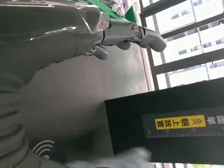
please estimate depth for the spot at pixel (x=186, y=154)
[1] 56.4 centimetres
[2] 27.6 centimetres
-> [2] 27.6 centimetres
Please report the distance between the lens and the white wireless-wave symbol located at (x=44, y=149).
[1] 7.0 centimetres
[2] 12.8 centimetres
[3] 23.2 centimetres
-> [3] 23.2 centimetres
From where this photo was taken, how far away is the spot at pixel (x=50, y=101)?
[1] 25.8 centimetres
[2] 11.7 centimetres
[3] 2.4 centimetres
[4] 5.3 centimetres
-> [1] 25.8 centimetres
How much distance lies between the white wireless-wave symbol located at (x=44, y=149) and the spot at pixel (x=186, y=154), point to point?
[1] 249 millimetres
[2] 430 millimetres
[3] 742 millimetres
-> [1] 249 millimetres
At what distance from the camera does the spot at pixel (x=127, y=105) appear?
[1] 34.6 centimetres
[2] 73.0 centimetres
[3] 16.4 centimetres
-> [1] 34.6 centimetres
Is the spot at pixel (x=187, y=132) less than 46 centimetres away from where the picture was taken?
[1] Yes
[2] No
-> [1] Yes
